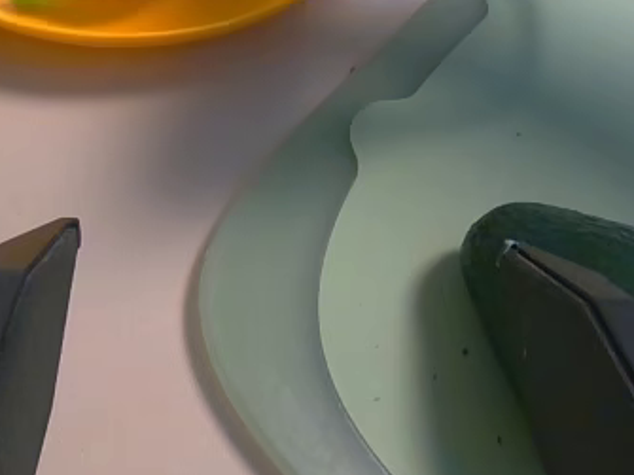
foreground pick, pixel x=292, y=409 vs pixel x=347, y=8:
pixel x=292, y=409
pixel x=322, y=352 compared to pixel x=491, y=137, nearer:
pixel x=322, y=352
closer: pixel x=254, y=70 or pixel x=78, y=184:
pixel x=78, y=184
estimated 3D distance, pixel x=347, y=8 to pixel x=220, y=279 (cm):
13.0
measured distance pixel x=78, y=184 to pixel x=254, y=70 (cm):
7.6
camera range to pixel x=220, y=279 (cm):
21.4
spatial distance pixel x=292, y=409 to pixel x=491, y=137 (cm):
11.9
